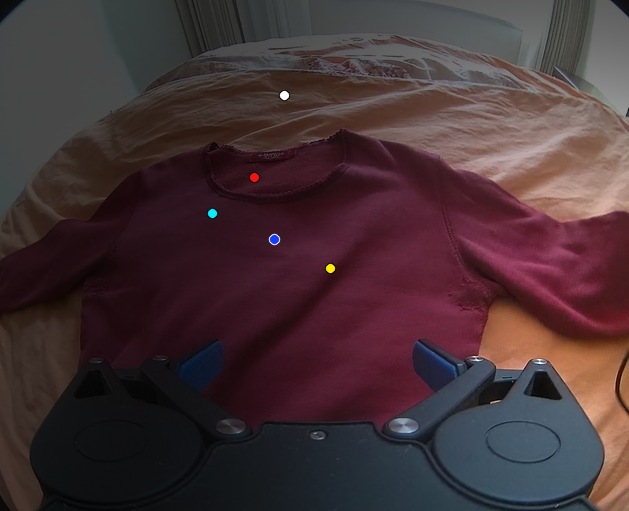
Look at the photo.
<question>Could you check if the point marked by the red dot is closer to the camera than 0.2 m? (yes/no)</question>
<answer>no</answer>
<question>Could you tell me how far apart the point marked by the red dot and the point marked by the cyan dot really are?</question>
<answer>0.065 m</answer>
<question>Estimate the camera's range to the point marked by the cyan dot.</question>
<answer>0.286 m</answer>
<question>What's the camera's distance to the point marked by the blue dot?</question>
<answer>0.266 m</answer>
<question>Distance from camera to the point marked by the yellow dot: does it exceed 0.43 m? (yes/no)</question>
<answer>no</answer>
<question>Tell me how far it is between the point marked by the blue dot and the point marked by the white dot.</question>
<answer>0.266 m</answer>
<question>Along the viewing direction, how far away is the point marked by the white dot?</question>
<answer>0.387 m</answer>
